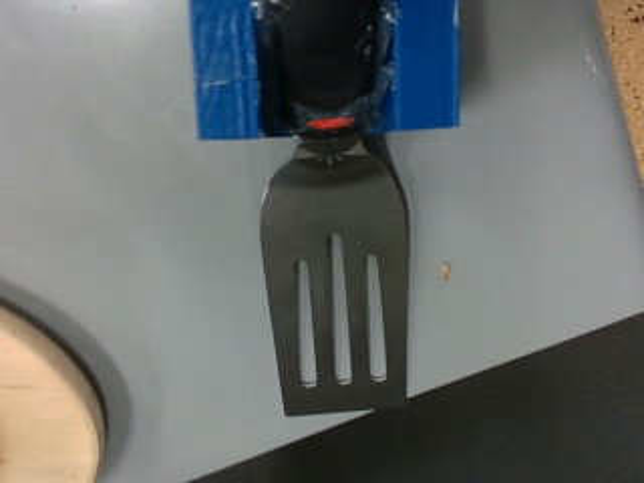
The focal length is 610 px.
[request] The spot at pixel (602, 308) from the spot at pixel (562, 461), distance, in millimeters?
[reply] Best guess: 182 mm.
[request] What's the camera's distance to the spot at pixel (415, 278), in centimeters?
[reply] Depth: 19.0 cm.
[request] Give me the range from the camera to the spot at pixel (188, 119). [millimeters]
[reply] Roughly 164 mm.
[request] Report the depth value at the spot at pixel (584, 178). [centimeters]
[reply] I'd estimate 17.8 cm.
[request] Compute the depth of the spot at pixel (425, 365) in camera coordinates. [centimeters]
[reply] About 20.6 cm from the camera.
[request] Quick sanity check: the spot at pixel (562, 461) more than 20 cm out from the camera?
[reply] yes
